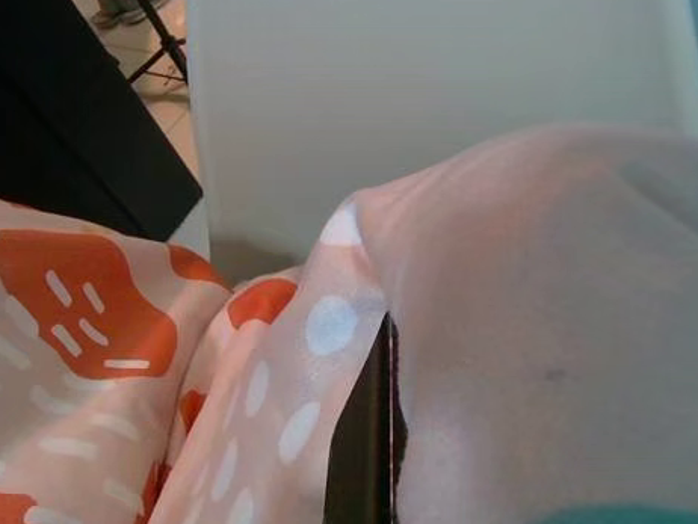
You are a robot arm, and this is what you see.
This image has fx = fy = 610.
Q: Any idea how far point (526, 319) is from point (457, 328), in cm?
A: 0.8 centimeters
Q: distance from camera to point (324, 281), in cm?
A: 12.3 centimeters
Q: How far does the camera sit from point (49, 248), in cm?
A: 22.3 centimeters
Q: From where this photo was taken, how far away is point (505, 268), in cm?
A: 7.0 centimeters
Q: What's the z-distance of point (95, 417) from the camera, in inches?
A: 7.6 inches
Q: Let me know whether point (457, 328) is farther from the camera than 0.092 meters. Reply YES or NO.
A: NO
